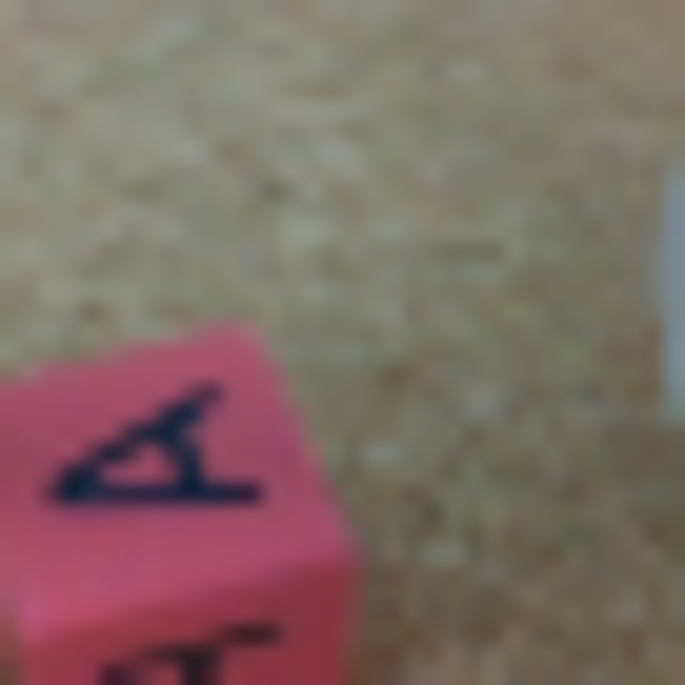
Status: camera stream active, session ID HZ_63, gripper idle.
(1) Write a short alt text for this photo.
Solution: A pink block marked with a dark letter A sits on a speckled brownish surface.
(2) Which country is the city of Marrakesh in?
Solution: Marrakesh is in Morocco.
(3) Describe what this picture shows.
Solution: It is a blurry close-up of a pink block with dark lettering on its faces, resting on a mottled tan surface, with a bit of something greyish-blue at the right edge.
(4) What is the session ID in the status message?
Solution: HZ_63
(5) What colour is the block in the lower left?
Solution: The block is pink.
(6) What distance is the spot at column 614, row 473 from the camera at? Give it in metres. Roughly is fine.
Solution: 0.26
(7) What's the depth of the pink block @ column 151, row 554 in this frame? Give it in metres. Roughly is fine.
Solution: 0.20
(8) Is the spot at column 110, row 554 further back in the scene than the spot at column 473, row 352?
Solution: no
